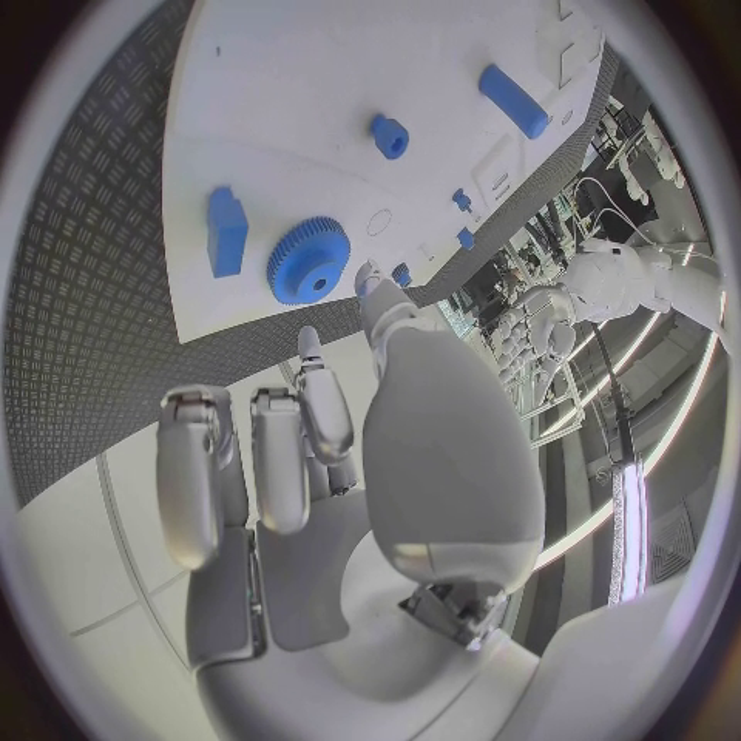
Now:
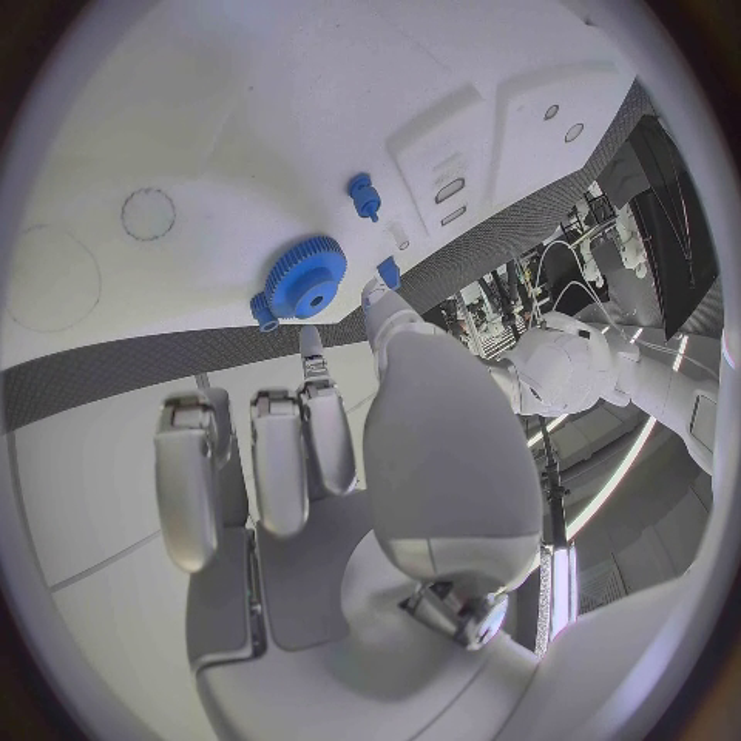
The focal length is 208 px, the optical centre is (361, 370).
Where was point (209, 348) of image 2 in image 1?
[353, 312]
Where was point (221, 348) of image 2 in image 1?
[359, 312]
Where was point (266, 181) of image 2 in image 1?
[424, 201]
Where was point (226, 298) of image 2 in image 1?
[383, 269]
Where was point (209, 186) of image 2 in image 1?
[404, 206]
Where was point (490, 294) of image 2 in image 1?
[537, 235]
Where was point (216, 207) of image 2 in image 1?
[403, 216]
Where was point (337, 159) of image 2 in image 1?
[451, 186]
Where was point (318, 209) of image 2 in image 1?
[439, 210]
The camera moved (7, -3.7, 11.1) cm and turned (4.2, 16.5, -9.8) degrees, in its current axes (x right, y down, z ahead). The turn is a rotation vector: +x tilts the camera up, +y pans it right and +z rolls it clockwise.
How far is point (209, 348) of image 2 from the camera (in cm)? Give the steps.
In image 1: (353, 312)
Lens distortion: too large to triangulate
Depth by eye ≈ 18.2 cm
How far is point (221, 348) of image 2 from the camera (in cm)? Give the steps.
In image 1: (359, 312)
Lens distortion: too large to triangulate
Depth by eye ≈ 19.6 cm
